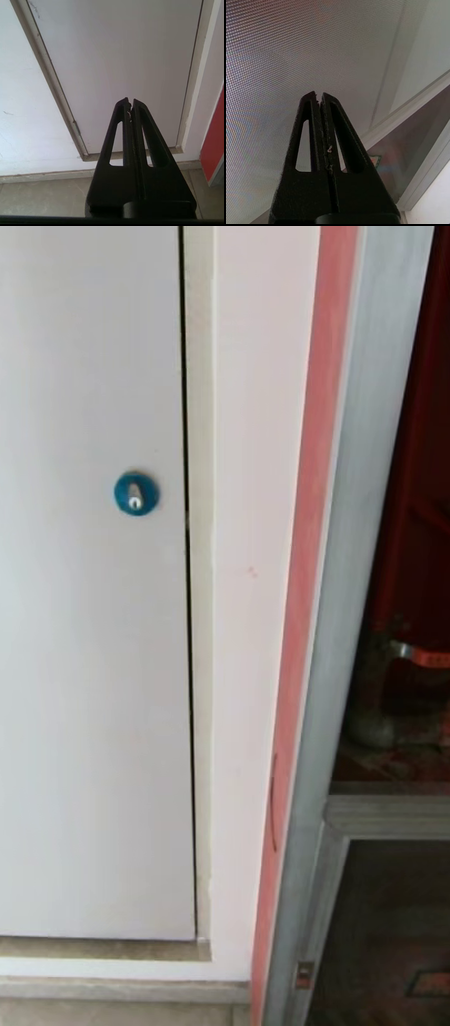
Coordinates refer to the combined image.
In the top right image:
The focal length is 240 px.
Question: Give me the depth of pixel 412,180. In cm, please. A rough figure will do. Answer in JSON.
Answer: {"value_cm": 85}

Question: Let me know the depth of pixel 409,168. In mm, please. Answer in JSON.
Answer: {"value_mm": 781}

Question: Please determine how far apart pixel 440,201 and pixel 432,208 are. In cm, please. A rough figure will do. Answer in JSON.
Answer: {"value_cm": 7}

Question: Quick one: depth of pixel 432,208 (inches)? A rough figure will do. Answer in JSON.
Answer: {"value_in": 35}

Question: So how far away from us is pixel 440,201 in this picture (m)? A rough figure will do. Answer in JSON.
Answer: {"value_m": 0.83}

